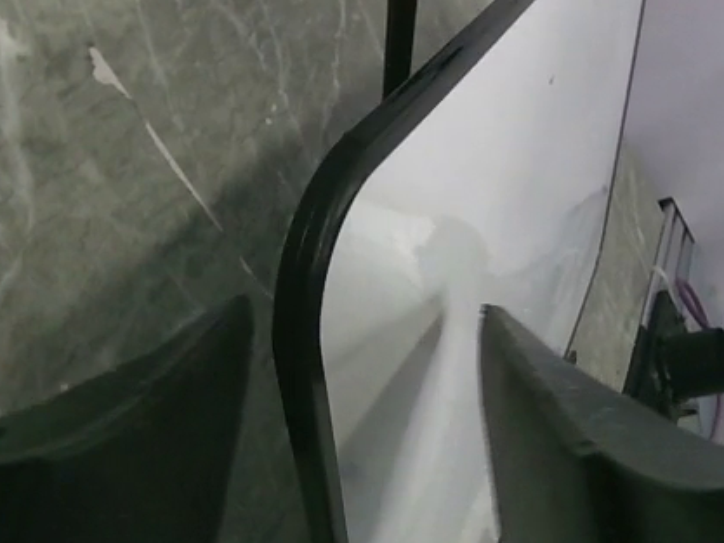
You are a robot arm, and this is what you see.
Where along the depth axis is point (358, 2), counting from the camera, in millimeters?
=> It's 450 millimeters away.
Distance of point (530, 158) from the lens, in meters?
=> 0.212 meters or so.
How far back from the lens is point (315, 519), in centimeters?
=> I'd say 12.5 centimeters.
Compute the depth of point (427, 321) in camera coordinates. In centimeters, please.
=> Roughly 15.2 centimeters.
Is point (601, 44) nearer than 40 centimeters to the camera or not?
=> Yes.
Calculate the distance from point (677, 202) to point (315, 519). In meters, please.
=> Best guess: 0.848 meters.
